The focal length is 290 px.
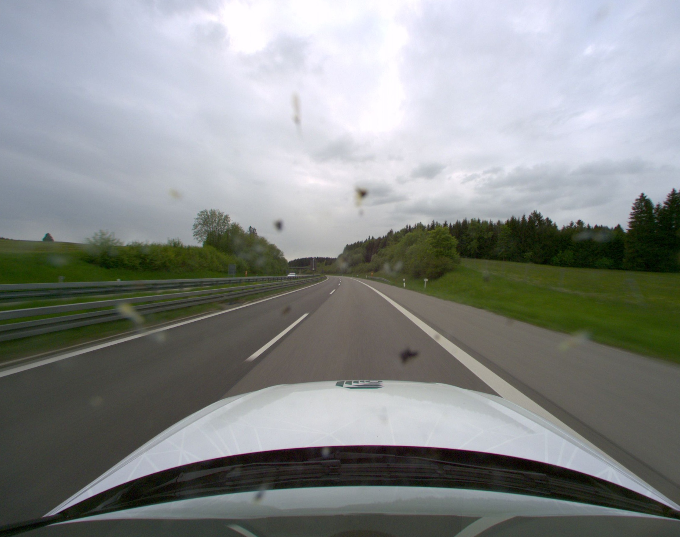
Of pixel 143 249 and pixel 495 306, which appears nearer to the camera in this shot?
pixel 495 306

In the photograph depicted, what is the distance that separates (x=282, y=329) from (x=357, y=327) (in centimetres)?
214

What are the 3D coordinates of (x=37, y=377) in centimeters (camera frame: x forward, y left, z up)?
(474, 473, -169)

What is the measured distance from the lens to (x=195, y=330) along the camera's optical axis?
857 cm

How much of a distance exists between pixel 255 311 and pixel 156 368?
25.5ft

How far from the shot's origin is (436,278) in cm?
3496

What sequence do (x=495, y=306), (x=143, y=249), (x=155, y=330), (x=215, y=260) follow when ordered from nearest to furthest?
1. (x=155, y=330)
2. (x=495, y=306)
3. (x=143, y=249)
4. (x=215, y=260)

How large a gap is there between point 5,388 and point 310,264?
61655 mm

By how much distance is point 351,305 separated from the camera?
45.0 ft

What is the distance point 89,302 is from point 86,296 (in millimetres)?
1362

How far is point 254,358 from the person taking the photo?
533 centimetres

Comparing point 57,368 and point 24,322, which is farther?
point 24,322

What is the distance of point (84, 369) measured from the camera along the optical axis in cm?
512

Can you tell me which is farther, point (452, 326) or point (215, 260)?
point (215, 260)

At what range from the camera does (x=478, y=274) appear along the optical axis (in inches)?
1180

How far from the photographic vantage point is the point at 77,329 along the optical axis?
7.24m

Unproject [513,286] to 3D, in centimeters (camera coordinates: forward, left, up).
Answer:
(2084, -1317, -131)

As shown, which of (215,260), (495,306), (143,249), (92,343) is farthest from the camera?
(215,260)

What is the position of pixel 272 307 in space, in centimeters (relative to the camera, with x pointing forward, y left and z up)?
(1392, 319, -188)

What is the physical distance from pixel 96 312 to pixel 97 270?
123ft

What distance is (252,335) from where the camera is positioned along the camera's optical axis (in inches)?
292

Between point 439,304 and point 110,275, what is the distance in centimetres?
4109

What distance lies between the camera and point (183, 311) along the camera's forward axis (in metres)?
11.1
